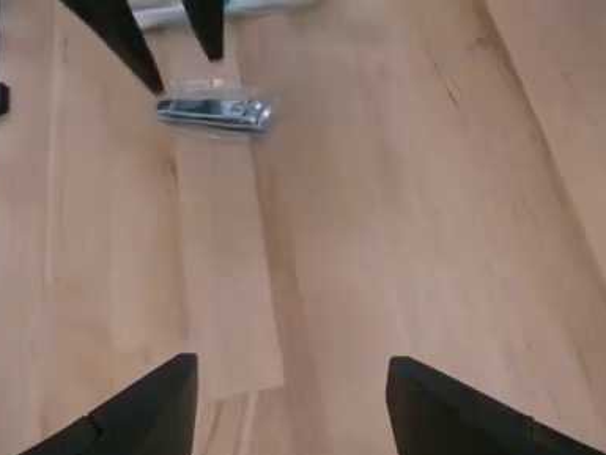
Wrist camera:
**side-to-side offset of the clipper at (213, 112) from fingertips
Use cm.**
left by 3.5

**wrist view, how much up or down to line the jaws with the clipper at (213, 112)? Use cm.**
up by 4.7

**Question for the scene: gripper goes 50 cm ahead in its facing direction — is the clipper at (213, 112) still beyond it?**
no

